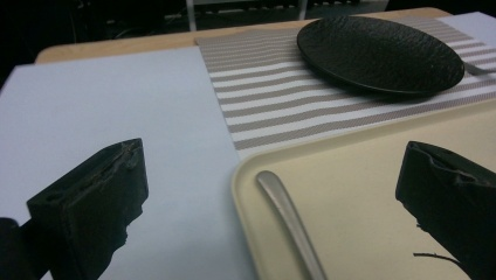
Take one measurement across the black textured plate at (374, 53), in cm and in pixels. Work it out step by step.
Real size ≈ 20.4 cm
Edge pixels: (297, 41), (464, 69)
Size in the image = √((464 - 297)² + (69 - 41)²) = 169 px
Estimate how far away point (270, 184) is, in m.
0.201
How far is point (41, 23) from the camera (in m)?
1.047
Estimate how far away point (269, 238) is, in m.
0.174
